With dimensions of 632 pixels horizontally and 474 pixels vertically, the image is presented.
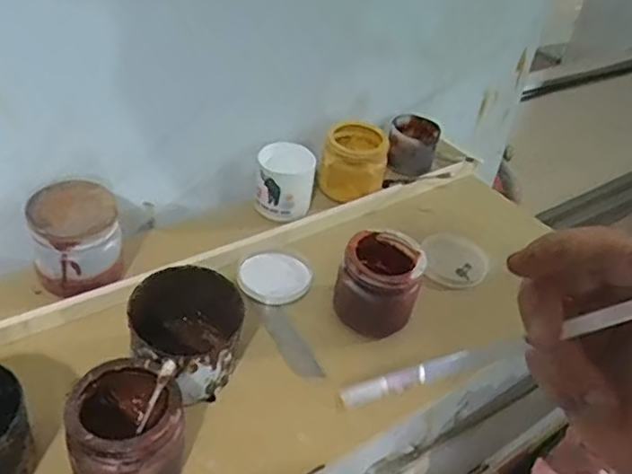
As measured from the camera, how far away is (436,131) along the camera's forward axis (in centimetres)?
57.1

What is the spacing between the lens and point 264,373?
0.383m

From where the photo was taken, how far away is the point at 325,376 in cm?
38.4

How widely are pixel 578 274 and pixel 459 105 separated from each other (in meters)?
0.423

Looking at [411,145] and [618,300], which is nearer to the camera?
[618,300]

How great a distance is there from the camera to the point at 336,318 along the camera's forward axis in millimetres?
417

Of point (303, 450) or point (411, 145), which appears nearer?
point (303, 450)

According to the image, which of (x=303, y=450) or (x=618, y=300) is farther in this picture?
(x=303, y=450)

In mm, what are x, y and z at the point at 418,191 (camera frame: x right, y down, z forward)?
(93, -41, 543)

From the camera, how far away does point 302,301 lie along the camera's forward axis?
0.429 m

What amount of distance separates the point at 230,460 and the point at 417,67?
41.0cm

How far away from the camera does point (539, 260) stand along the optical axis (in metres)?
0.259

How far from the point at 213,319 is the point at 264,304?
0.045 meters

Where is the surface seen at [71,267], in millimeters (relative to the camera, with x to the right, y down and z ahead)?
(-158, 19, 386)

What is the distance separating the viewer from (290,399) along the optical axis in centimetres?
37.2

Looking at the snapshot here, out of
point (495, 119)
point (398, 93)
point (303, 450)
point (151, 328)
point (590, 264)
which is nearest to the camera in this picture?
point (590, 264)

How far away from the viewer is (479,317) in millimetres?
444

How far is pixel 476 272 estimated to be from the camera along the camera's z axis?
0.468m

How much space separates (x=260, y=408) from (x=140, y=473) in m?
0.094

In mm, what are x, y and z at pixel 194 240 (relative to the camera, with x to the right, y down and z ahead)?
(-99, 3, 485)

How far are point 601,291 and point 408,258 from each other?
0.157 metres

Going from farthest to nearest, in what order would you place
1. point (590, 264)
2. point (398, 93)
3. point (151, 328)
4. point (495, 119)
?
1. point (495, 119)
2. point (398, 93)
3. point (151, 328)
4. point (590, 264)

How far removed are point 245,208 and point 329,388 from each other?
0.183m
